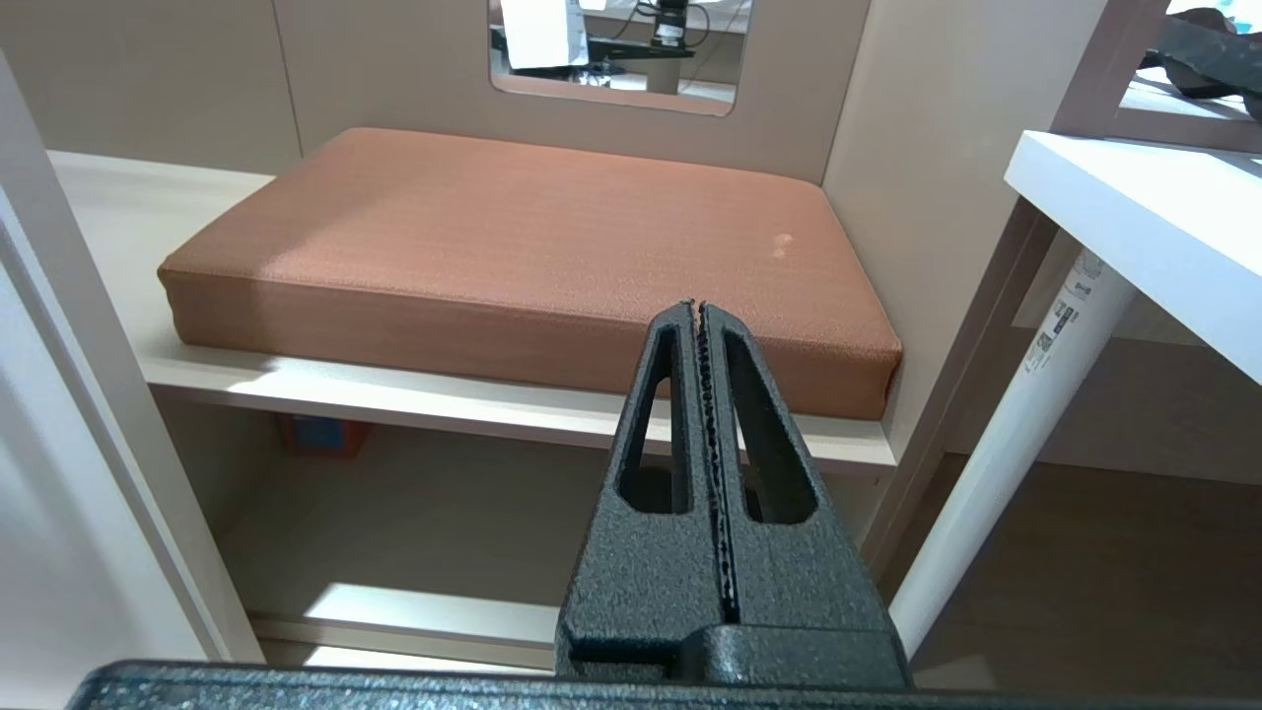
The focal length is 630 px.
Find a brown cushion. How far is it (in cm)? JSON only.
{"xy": [454, 254], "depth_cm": 59.5}
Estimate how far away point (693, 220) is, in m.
0.72
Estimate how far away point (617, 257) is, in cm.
62.6
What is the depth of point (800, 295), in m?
0.60
